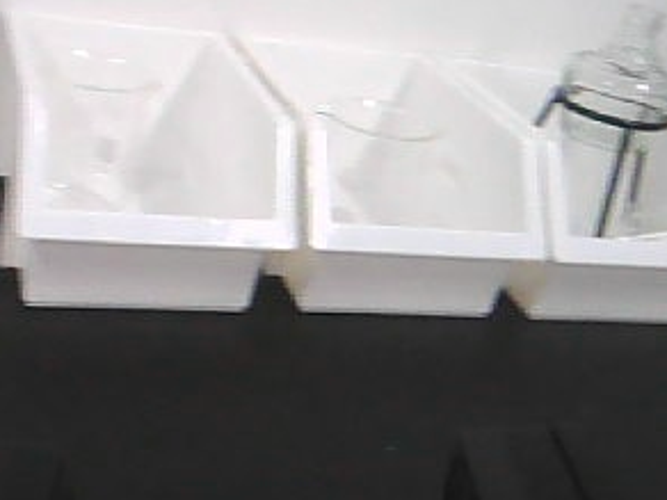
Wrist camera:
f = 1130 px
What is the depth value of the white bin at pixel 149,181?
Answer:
That's 30.0 inches.
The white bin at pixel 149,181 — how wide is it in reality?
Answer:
Best guess: 6.1 inches.
